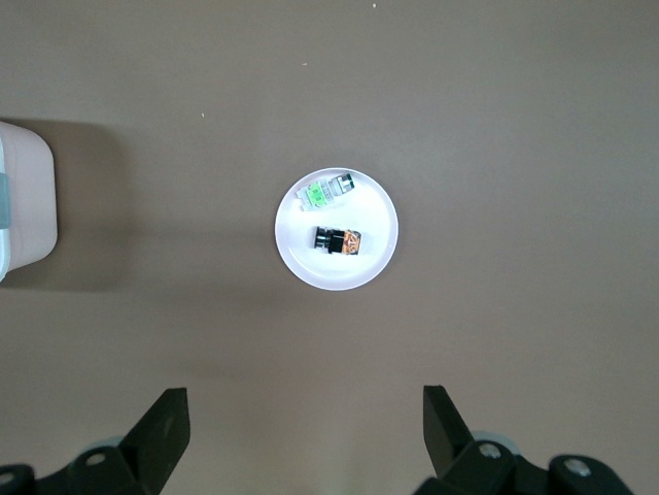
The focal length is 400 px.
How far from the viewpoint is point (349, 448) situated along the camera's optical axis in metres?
0.672

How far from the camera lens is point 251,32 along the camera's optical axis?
1.867 feet

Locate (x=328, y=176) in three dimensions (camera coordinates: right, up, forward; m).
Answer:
(-0.004, 0.106, 0.584)

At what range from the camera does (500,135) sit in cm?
59.6

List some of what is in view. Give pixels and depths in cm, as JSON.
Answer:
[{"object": "orange switch", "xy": [336, 240], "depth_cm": 59.0}]

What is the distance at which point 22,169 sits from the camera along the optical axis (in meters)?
0.506

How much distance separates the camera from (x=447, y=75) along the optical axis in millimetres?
582

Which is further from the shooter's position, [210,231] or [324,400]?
[324,400]

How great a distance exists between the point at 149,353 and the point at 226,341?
0.126 meters

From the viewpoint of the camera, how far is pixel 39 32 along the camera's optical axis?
1.855 ft

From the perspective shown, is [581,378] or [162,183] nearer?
[162,183]

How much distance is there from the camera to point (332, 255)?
61.8 centimetres

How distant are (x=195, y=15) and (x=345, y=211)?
1.160 ft

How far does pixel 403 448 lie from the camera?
2.209ft

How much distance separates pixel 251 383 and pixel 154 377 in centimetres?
15.8

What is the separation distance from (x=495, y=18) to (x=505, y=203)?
0.269 m

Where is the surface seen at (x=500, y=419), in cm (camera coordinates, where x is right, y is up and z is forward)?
(28.5, -28.7, 66.7)

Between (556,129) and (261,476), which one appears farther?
(261,476)
